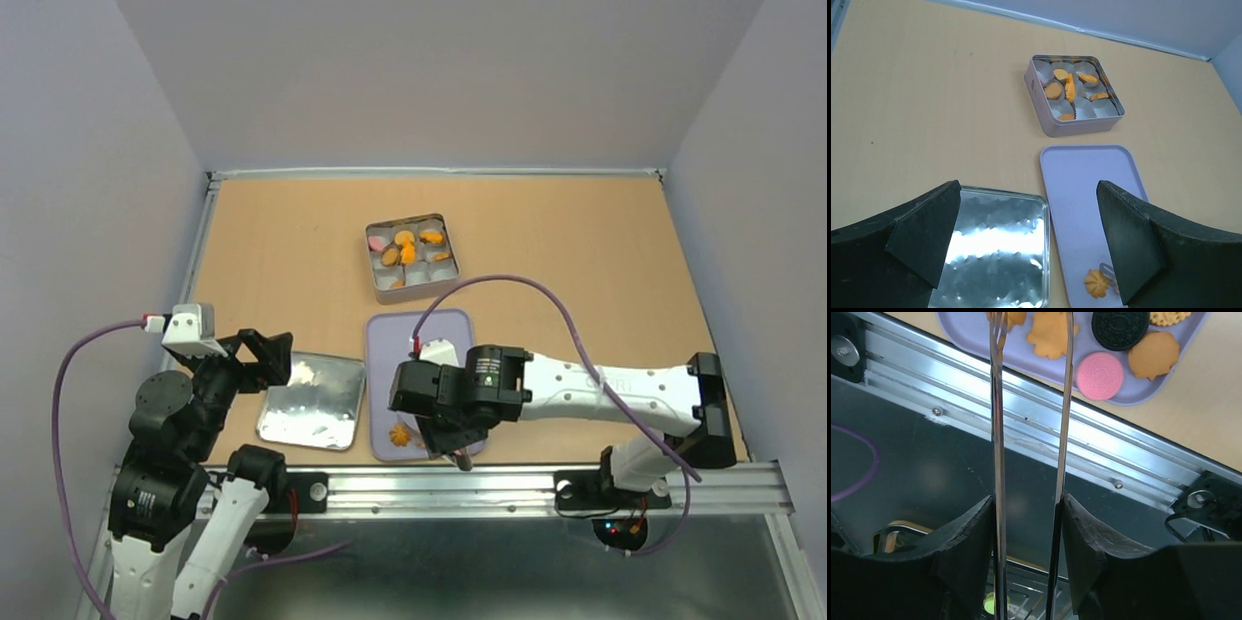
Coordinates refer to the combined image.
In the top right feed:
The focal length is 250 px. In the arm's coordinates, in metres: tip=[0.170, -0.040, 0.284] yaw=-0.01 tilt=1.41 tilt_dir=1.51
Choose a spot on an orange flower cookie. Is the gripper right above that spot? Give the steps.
Orange flower cookie: pixel (1095, 283)
Where the gripper would land: (981, 253)
Offset right in the picture ≈ 0.184 m
Offset up in the picture ≈ -0.041 m
Picture right, in the arm's axes = (cos(yaw), sin(yaw)) = (cos(-0.01), sin(-0.01)) = (1.000, -0.010)
Picture up, in the arm's axes = (-sin(yaw), cos(yaw)) = (0.010, 1.000)
Move = offset right * picture right + offset up * picture up = 0.184 * (1.000, -0.010) + (-0.041) * (0.010, 1.000) = (0.184, -0.043) m
Target = tip + move = (0.170, -0.040) + (0.184, -0.043) = (0.354, -0.083) m
Length of the move = sqrt(0.184^2 + (-0.043)^2) = 0.189 m
Lined up (within 0.02 m)? 0.189 >= 0.02, so no
